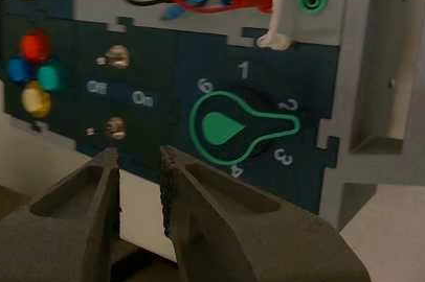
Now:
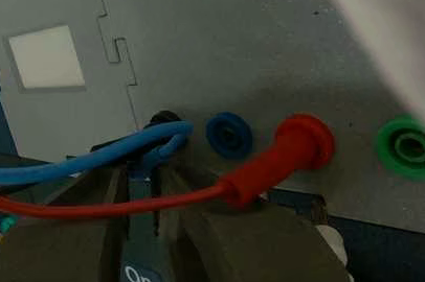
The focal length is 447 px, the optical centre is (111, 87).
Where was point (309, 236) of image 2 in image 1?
on the gripper
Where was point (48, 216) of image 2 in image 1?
on the gripper
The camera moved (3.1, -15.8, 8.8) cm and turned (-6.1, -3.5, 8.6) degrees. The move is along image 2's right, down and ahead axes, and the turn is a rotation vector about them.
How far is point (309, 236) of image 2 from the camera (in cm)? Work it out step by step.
In image 1: it moves with the camera, so can't triangulate
Depth by eye ≈ 7.7 cm
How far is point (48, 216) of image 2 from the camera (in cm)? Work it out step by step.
In image 1: it moves with the camera, so can't triangulate
Depth by eye ≈ 8.4 cm
